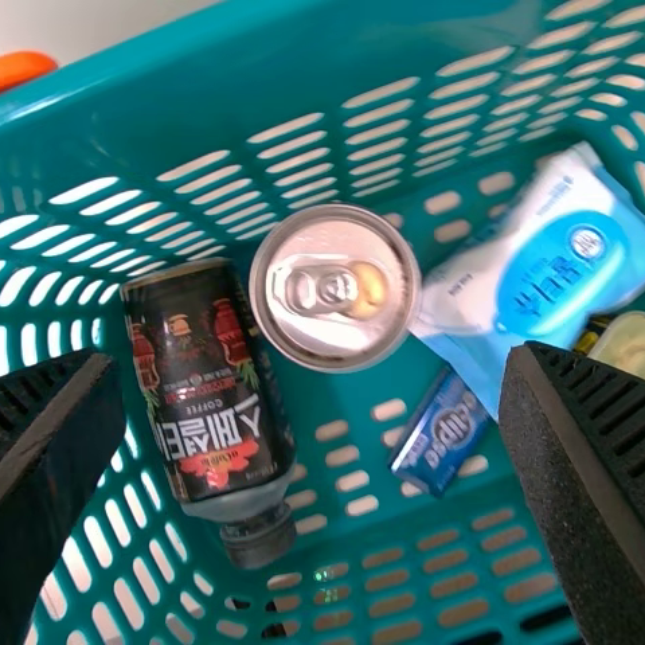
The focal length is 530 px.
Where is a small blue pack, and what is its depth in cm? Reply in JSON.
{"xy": [441, 433], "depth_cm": 30.9}
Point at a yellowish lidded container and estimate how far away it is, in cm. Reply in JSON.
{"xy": [644, 352], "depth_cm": 28.1}
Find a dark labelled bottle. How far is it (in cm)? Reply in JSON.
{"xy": [217, 390], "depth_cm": 25.8}
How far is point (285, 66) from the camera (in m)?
0.135
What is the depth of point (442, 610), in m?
0.255
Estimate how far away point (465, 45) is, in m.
0.161
